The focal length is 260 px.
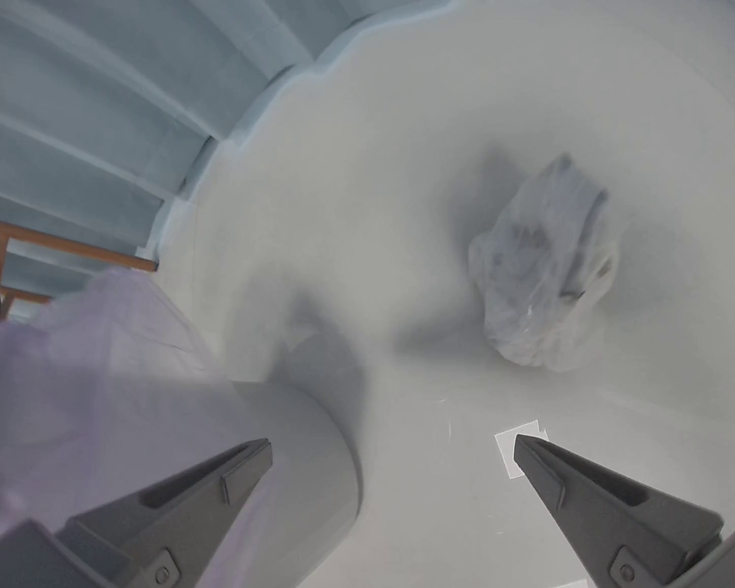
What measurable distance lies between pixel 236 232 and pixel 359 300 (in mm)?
254

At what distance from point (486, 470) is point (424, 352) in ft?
0.34

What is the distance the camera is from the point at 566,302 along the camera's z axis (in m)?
0.10

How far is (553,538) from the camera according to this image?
11.2cm

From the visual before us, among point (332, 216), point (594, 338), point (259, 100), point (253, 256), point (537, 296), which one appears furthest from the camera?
point (259, 100)

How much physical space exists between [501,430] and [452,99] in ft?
1.04

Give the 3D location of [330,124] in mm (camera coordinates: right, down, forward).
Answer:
(-54, -229, 326)

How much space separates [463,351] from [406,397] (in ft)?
0.19

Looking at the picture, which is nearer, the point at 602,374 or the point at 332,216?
the point at 602,374

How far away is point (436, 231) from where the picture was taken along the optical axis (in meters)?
0.21

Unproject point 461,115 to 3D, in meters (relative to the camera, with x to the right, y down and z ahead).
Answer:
(0.090, -0.183, 0.229)

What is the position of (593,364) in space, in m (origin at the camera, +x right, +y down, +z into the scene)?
(0.151, 0.045, 0.134)

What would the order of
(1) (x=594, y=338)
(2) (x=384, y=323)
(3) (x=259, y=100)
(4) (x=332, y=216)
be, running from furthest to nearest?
(3) (x=259, y=100) → (4) (x=332, y=216) → (2) (x=384, y=323) → (1) (x=594, y=338)

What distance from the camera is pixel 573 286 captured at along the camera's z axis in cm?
9.8

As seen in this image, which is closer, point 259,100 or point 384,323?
point 384,323

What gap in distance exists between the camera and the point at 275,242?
319 millimetres

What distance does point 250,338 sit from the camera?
305mm

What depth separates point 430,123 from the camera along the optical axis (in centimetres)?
24.5

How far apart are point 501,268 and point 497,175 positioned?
0.11 m

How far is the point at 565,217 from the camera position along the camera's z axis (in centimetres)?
9.7

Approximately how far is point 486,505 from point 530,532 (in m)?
0.04

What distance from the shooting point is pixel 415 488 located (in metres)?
0.17

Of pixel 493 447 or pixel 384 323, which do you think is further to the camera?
pixel 384 323
